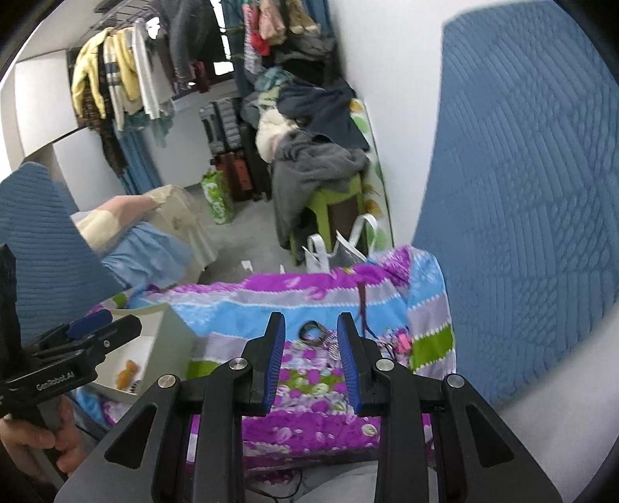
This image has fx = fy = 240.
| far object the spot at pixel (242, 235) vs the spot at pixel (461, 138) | the spot at pixel (242, 235) |
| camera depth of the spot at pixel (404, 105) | 0.47 m |
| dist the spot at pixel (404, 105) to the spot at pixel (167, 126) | 1.86 m |
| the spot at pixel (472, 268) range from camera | 0.25 m |
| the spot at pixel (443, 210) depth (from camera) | 0.32 m |
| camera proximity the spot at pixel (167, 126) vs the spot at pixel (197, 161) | the spot at pixel (167, 126) |
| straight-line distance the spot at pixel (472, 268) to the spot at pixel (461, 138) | 0.17 m |
